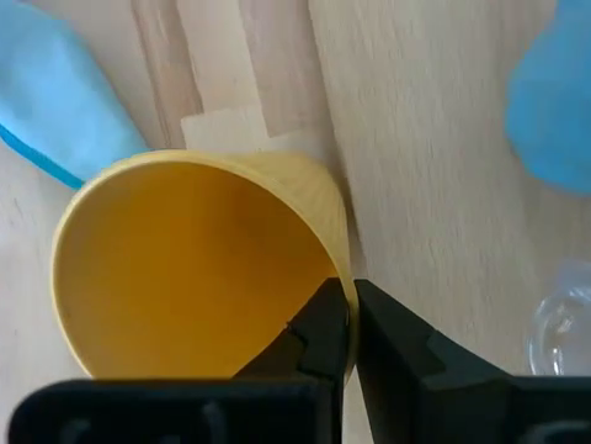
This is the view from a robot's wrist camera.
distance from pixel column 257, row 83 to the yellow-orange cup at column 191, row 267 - 5 inches
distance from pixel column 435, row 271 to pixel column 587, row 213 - 3 inches
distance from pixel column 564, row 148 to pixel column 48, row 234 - 10 inches
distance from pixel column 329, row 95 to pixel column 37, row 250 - 7 inches
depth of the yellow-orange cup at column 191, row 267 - 6 inches
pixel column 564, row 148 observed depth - 5 inches
